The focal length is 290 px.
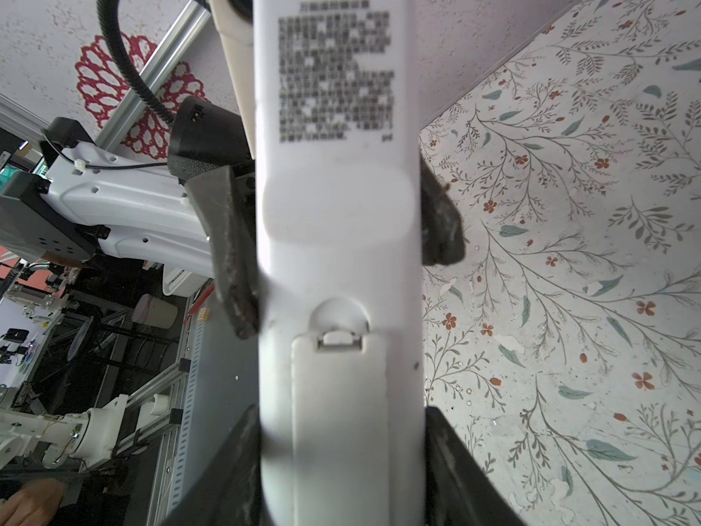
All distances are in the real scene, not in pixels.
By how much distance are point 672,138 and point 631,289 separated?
0.550 ft

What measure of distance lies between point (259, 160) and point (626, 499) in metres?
0.358

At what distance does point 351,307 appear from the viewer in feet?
0.254

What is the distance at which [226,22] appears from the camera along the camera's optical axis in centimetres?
10.6

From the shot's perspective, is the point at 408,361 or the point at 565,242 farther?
the point at 565,242

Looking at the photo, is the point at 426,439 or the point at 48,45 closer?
the point at 426,439

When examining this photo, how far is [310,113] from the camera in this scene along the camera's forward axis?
0.080m

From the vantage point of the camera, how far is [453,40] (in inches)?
21.10

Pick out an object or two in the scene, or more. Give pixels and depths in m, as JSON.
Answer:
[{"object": "closed battery cover", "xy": [339, 410], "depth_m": 0.075}]

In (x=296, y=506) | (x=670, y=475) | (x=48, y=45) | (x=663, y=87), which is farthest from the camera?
(x=48, y=45)

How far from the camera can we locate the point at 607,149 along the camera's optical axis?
1.159 ft

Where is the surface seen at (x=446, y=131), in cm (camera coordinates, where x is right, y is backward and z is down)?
(17.0, -52.2, -22.0)

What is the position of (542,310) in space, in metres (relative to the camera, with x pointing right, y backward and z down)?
(0.211, -0.328, 0.048)

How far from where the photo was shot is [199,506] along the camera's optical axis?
0.192 ft

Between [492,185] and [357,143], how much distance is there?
40.8 centimetres

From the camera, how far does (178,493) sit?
56.9 cm

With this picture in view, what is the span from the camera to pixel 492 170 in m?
0.435

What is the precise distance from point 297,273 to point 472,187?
17.00 inches
